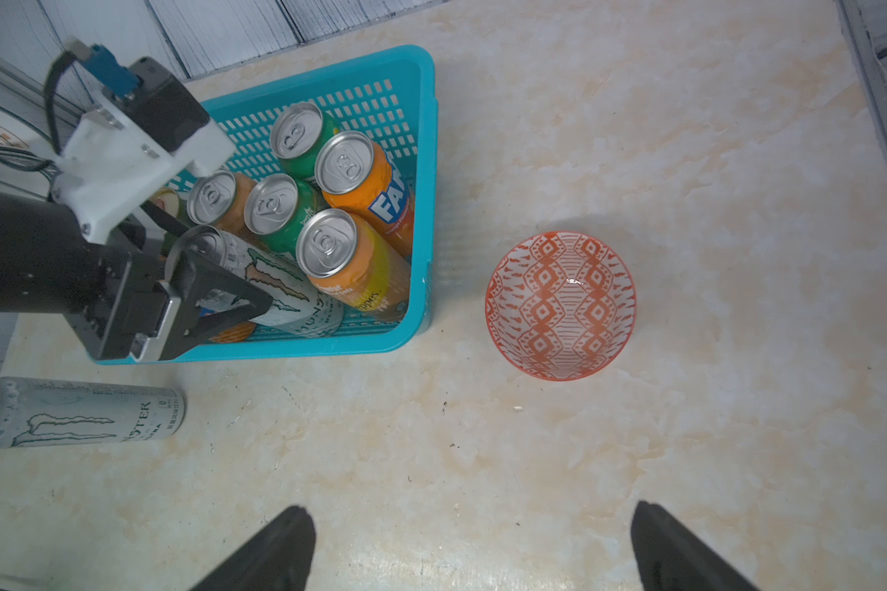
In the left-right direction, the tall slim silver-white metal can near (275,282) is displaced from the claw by 16.5 centimeters to the left.
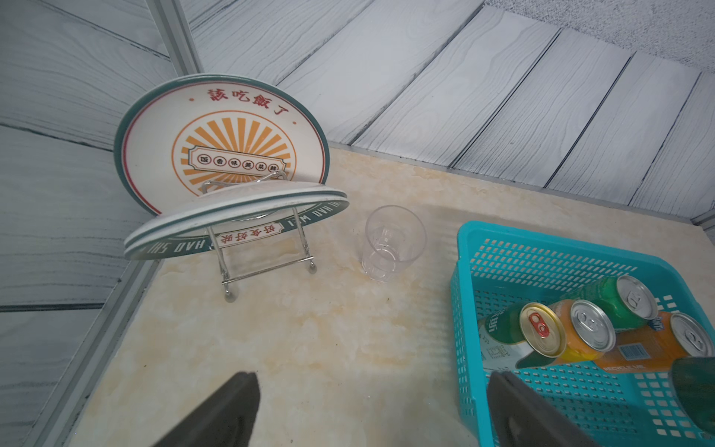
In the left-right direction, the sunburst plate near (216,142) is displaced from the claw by 15.0 centimeters to the left.
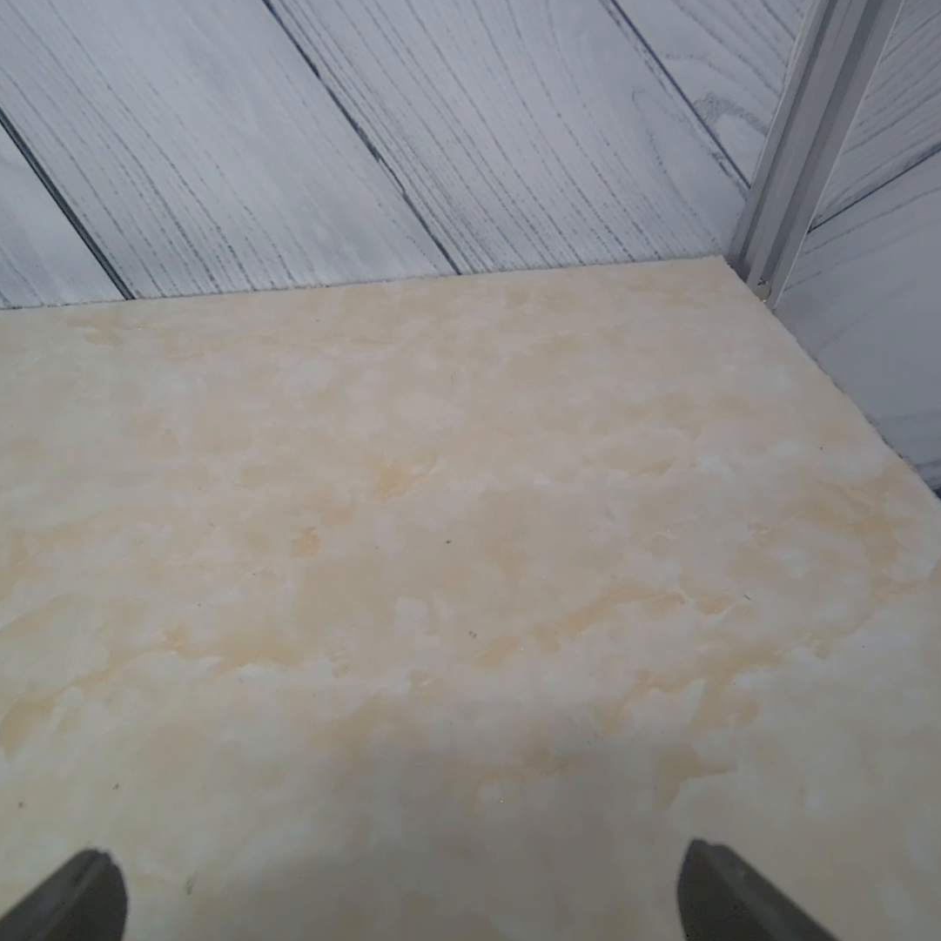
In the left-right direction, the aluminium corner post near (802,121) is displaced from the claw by 22.8 centimeters to the right.
